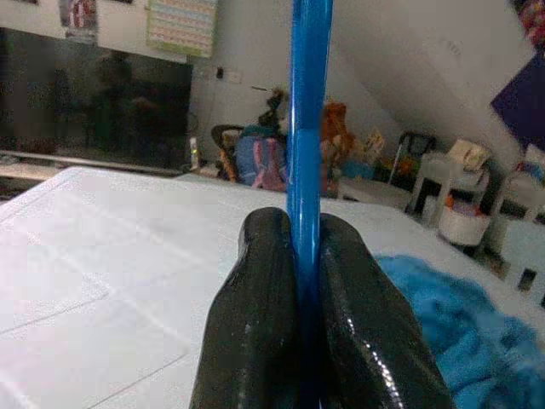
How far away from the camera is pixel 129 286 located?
0.371 meters

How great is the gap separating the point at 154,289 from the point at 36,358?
0.126m

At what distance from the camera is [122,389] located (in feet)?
0.824

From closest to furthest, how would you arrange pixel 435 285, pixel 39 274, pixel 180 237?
pixel 435 285 → pixel 39 274 → pixel 180 237

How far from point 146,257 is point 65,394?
207 mm

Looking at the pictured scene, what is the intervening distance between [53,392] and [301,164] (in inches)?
10.51

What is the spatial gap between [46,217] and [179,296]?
0.875ft

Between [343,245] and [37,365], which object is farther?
[37,365]

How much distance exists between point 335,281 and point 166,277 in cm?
37.1

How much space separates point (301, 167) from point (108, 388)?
256 millimetres

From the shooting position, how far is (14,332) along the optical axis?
284 millimetres

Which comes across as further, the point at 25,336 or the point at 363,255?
the point at 25,336

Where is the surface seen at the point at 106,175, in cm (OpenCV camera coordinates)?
(-35.6, -5.9, 72.9)

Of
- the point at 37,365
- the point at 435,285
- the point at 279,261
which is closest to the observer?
the point at 279,261

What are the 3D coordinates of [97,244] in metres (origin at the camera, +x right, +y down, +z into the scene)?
(-0.229, 0.054, 0.445)

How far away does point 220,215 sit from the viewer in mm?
621

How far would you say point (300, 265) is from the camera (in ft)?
0.241

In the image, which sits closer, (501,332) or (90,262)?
(501,332)

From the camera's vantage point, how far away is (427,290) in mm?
296

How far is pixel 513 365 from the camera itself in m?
0.306

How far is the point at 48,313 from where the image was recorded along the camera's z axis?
12.25 inches

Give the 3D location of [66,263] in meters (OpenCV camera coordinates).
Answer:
(-0.238, 0.069, 0.393)

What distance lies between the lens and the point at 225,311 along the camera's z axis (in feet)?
0.203
